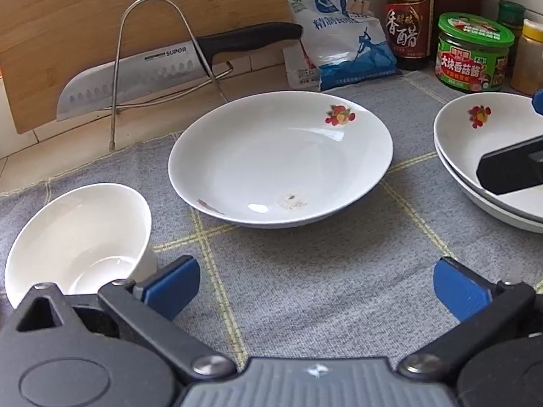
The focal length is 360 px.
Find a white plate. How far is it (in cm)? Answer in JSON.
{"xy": [279, 158], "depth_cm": 32.2}
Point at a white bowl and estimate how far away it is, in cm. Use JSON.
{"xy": [78, 239], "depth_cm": 22.0}
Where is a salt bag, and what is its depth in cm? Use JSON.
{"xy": [341, 41], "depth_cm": 42.7}
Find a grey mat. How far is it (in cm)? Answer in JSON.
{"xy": [322, 249], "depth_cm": 24.6}
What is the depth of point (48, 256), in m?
0.199
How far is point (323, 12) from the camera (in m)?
0.439
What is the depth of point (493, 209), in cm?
22.7
